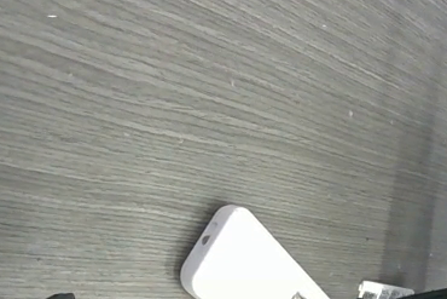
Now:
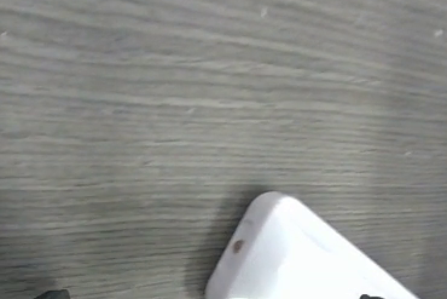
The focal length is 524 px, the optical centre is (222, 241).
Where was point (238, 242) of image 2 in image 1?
[206, 237]
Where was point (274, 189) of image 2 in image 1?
[234, 204]
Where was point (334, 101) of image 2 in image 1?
[276, 149]
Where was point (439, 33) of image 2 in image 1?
[351, 113]
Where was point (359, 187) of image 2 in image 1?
[292, 214]
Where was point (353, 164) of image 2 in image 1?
[288, 196]
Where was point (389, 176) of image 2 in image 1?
[314, 210]
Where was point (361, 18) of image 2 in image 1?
[297, 96]
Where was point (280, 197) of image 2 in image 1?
[239, 208]
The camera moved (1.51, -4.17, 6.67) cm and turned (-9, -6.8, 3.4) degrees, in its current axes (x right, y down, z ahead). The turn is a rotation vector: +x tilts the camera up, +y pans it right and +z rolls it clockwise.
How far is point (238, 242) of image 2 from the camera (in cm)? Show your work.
In image 1: (206, 237)
Lens distortion: small
Corrected for the turn = (206, 237) rotated by (9, 6.8, -3.4) degrees = (266, 153)
Shift in y = 153 − 242 = -89 px
Pixels from centre = 153 − 241 = -88 px
Depth = (focal length × move down − pixels from centre × move ahead) / shift = (524 × (-4.17) − (-88) × 6.67) / (-89) = (-2185.08 − (-586.96)) / (-89) = -1598.12 / (-89) = 18.0 cm
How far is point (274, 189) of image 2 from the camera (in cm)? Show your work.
In image 1: (234, 204)
Lens distortion: small
Corrected for the turn = (234, 204) rotated by (9, 6.8, -3.4) degrees = (293, 116)
Shift in y = 116 − 189 = -73 px
Pixels from centre = 116 − 241 = -125 px
Depth = (focal length × move down − pixels from centre × move ahead) / shift = (524 × (-4.17) − (-125) × 6.67) / (-73) = (-2185.08 − (-833.75)) / (-73) = -1351.33 / (-73) = 18.5 cm
